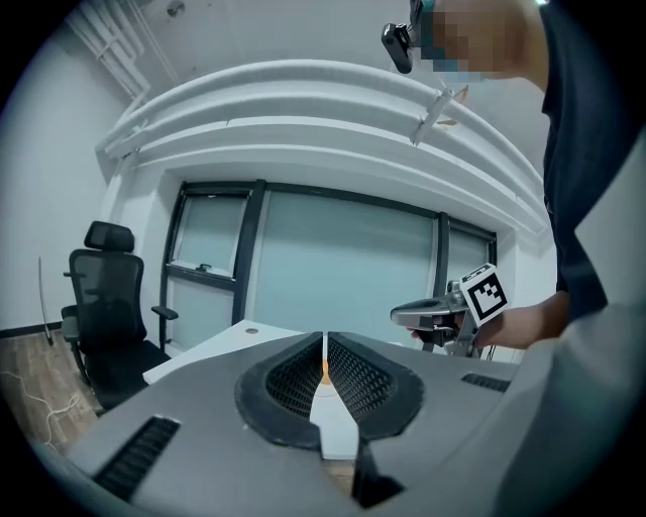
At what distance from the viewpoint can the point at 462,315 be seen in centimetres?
18.0

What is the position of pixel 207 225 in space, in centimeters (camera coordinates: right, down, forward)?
(-113.7, -30.6, 125.1)

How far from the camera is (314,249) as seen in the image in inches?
49.51

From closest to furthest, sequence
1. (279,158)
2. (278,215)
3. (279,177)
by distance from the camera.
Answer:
(279,158), (279,177), (278,215)

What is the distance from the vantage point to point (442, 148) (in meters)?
0.749

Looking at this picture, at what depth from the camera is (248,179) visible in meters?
1.189

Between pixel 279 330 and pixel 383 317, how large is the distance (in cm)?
89.5

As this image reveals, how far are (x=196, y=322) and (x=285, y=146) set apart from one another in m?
1.772

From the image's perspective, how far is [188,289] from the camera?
47.06 inches

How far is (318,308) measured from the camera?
48.21 inches

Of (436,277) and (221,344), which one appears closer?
(221,344)

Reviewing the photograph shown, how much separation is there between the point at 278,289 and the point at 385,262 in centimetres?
94.0

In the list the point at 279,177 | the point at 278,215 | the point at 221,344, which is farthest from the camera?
the point at 278,215

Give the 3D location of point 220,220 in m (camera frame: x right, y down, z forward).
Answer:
(-0.982, -0.345, 1.255)

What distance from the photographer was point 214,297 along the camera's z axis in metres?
1.196

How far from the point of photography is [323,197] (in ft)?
4.204

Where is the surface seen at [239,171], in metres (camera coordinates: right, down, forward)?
(-0.698, -0.708, 1.061)

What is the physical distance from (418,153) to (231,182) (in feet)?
5.239

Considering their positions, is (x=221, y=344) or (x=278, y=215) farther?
(x=278, y=215)

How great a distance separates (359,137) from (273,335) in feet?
4.359

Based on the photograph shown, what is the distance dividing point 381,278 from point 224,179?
1694 mm

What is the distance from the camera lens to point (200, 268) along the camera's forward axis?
119.2 centimetres

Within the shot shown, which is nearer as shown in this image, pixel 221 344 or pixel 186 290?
pixel 221 344
